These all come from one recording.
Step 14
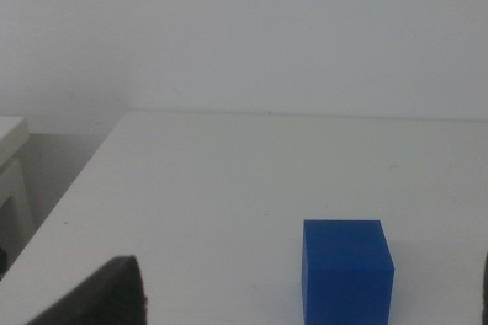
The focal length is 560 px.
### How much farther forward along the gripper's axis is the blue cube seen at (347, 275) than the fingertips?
around 169 mm

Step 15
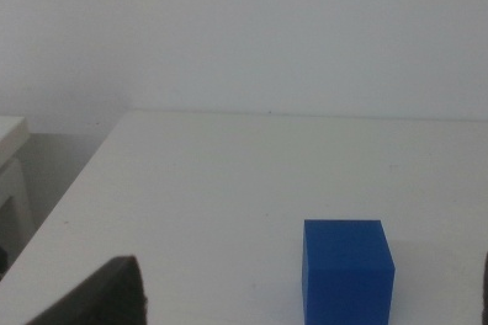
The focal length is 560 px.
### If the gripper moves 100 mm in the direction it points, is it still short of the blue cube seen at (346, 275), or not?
yep

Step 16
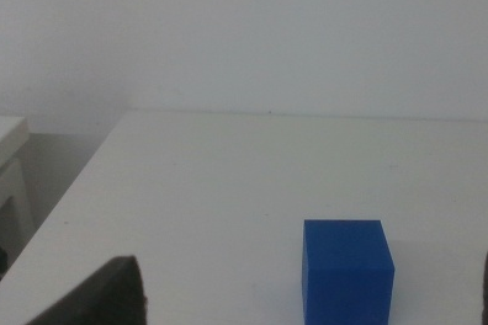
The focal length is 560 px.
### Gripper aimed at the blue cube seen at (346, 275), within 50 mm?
nope

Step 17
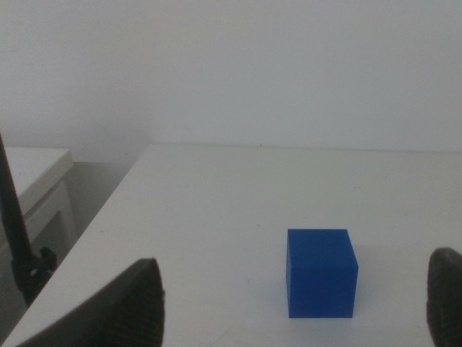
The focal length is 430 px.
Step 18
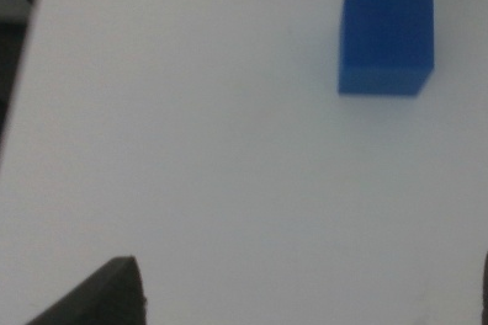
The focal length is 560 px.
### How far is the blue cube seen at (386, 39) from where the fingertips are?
around 205 mm

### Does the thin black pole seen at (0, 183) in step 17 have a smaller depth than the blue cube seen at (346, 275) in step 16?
nope

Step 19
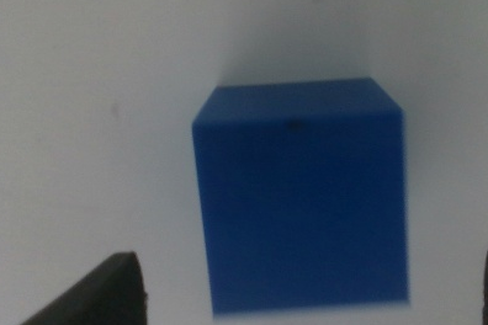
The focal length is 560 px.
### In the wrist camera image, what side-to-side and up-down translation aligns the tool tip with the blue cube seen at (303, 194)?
4 mm left; 11 mm up

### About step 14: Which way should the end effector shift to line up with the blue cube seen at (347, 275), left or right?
right

